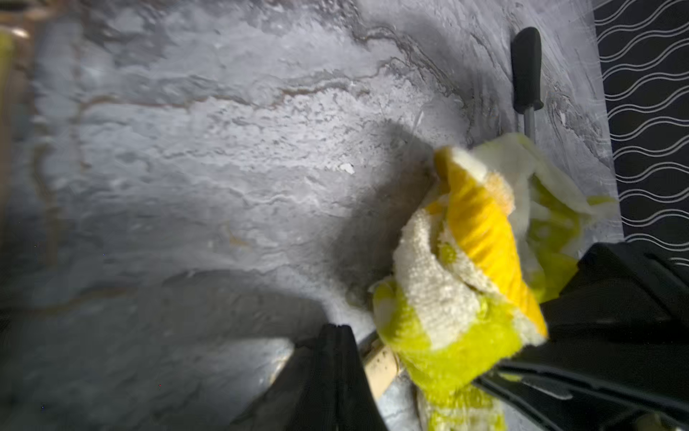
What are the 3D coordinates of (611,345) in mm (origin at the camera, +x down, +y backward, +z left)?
(48, -87, -98)

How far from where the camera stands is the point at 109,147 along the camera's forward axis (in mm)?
64

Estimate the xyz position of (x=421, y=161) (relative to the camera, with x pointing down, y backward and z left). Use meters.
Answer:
(-0.022, -0.131, -0.044)

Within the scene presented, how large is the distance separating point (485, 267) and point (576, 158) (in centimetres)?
31.7

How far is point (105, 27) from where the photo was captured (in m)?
0.065

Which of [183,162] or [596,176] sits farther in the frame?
[596,176]

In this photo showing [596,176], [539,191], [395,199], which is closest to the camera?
[395,199]

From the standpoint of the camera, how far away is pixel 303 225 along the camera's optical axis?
0.299ft

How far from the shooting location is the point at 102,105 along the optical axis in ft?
0.210

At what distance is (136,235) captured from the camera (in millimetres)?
66

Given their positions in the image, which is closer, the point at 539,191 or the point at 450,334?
the point at 450,334

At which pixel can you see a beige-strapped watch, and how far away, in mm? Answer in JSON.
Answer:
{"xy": [380, 364], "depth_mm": 101}

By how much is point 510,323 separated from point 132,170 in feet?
0.413

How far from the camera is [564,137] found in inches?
10.50

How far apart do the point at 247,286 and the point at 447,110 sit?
0.143 m

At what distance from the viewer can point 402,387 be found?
0.364 ft

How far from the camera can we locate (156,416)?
0.212 feet

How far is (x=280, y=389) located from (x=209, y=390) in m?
0.023

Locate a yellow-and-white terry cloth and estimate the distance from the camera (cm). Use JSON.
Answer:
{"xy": [447, 299], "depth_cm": 8.0}
